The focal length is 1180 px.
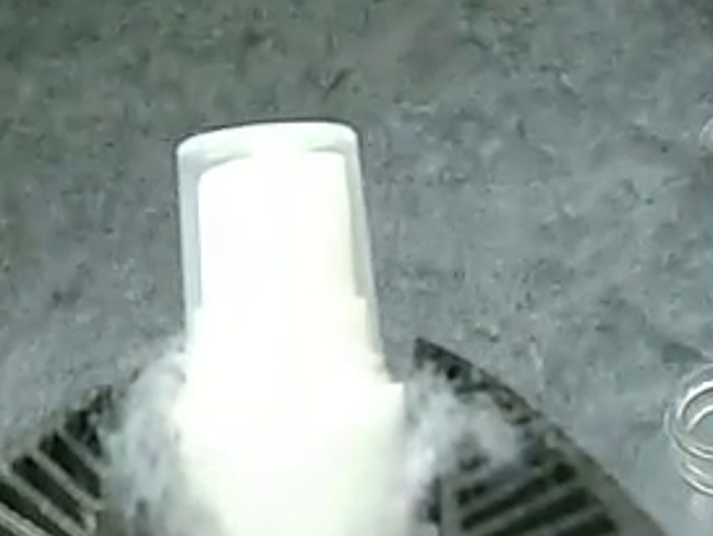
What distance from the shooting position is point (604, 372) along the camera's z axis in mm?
302

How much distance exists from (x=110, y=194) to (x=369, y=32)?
8.6cm

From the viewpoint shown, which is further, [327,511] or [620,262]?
[620,262]

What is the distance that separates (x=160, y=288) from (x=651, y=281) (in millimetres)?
127

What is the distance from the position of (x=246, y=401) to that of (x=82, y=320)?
22.0 centimetres

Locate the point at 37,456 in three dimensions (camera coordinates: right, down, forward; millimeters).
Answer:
(-30, 18, 109)

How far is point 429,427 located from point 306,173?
0.082ft

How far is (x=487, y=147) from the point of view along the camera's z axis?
12.65 inches

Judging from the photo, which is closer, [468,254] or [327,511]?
[327,511]

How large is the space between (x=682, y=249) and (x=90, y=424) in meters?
0.23

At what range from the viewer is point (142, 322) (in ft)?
1.01

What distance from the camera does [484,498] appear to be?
10.1cm

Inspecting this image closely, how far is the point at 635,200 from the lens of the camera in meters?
0.32

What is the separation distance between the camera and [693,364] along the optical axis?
302 millimetres

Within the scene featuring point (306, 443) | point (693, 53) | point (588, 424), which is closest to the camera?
point (306, 443)

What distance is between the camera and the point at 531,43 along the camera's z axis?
0.33 metres

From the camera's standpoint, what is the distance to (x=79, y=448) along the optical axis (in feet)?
0.36

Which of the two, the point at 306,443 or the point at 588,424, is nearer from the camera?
the point at 306,443

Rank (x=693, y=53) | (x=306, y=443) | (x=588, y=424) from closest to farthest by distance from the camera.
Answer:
1. (x=306, y=443)
2. (x=588, y=424)
3. (x=693, y=53)

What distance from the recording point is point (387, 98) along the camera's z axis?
327mm

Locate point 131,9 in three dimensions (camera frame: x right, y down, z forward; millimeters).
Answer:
(-66, -76, 340)

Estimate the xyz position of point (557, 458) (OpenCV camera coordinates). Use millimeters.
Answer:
(17, 16, 104)
